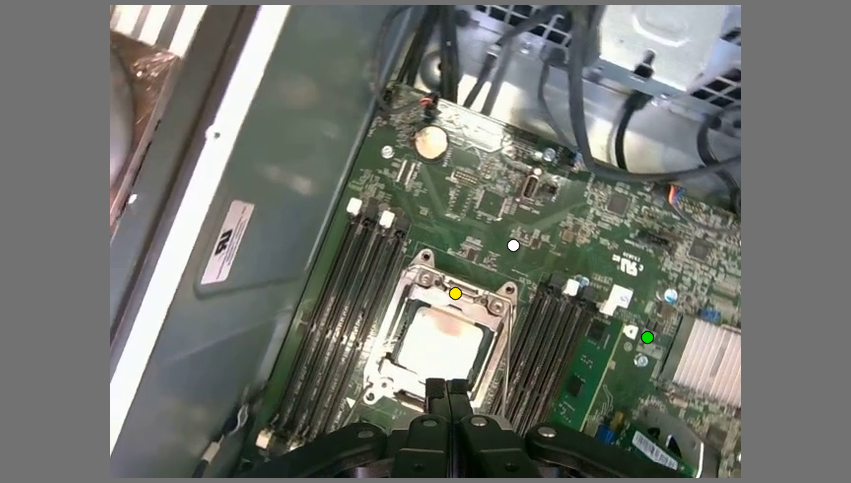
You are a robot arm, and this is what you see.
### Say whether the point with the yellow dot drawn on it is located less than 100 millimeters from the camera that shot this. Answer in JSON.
{"value": false}

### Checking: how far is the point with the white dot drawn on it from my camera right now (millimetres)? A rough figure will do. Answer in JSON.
{"value_mm": 243}

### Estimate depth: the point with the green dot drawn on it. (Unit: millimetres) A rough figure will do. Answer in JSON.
{"value_mm": 242}

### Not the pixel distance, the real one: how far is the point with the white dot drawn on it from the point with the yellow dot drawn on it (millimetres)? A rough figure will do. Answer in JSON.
{"value_mm": 47}

